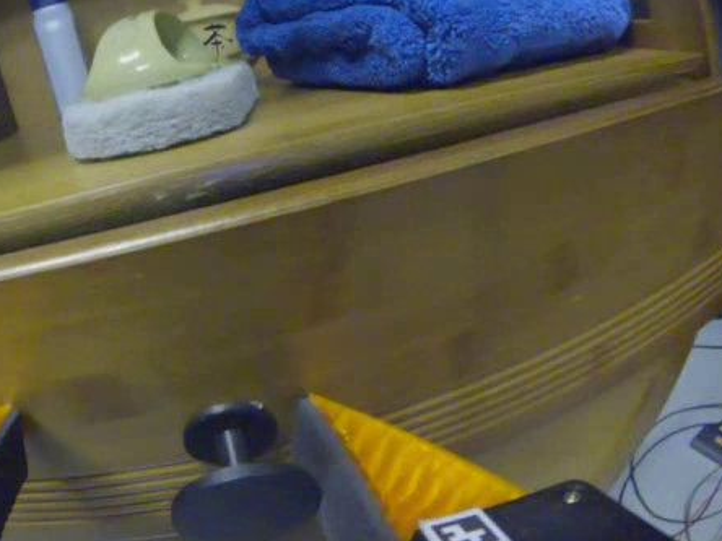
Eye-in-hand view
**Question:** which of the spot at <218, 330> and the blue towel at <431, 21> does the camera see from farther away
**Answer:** The blue towel at <431, 21>.

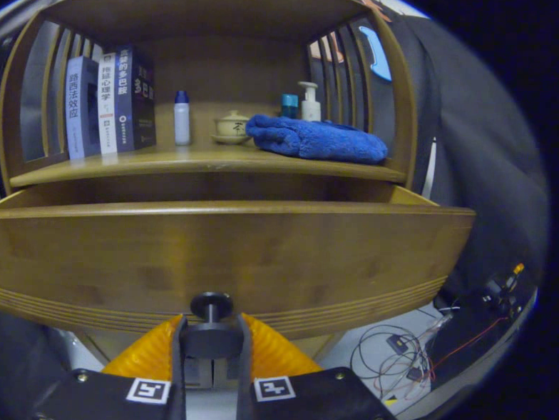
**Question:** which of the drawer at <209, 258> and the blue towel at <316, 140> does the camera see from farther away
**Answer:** The blue towel.

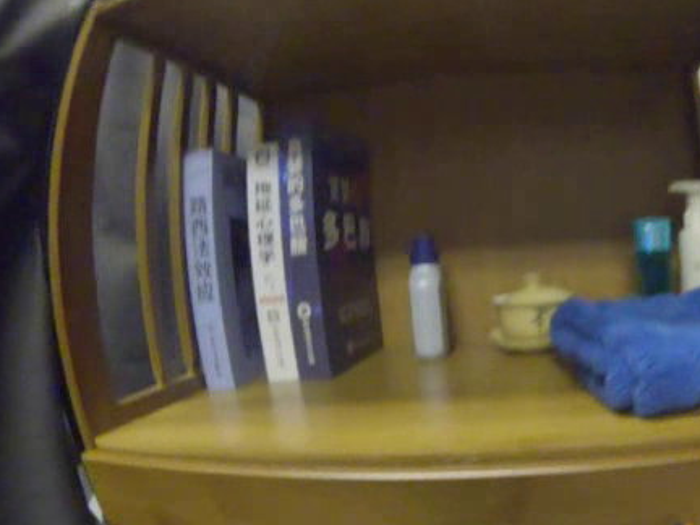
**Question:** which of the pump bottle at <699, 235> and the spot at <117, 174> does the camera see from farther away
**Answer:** The spot at <117, 174>.

